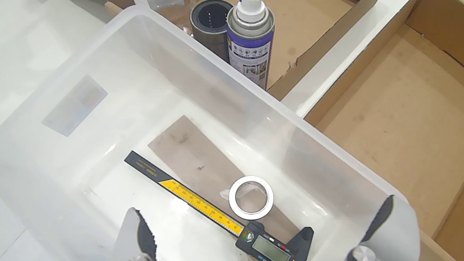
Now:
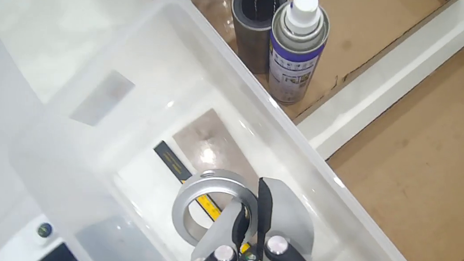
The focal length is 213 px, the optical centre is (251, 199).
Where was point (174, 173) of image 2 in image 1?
[149, 177]
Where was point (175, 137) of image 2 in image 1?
[151, 145]
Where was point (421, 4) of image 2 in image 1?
[343, 14]
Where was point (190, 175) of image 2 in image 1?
[169, 177]
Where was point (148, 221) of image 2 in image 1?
hidden
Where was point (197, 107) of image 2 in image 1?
[169, 116]
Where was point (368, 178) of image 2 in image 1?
hidden
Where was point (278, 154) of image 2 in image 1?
[253, 144]
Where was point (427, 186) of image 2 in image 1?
[393, 150]
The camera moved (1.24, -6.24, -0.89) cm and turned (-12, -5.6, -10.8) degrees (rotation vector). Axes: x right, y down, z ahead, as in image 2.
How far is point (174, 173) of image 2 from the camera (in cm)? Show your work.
In image 1: (149, 177)
Lens distortion: small
Without the rotation = (149, 177) rotated by (12, 5.6, 10.8) degrees = (179, 115)
Parallax in y = 115 - 173 = -58 px
Pixels from centre = 115 - 199 = -84 px
Depth = (focal length · move down - pixels from centre · move ahead) / parallax = (213 · (-6.24) - (-84) · (-0.89)) / (-58) = (-1329.12 - 74.76) / (-58) = -1403.88 / (-58) = 24.2 cm
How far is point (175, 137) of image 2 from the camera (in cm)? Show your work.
In image 1: (151, 145)
Lens distortion: small
Without the rotation = (151, 145) rotated by (12, 5.6, 10.8) degrees = (184, 80)
Parallax in y = 80 - 137 = -57 px
Pixels from centre = 80 - 199 = -119 px
Depth = (focal length · move down - pixels from centre · move ahead) / parallax = (213 · (-6.24) - (-119) · (-0.89)) / (-57) = (-1329.12 - 105.91) / (-57) = -1435.03 / (-57) = 25.2 cm
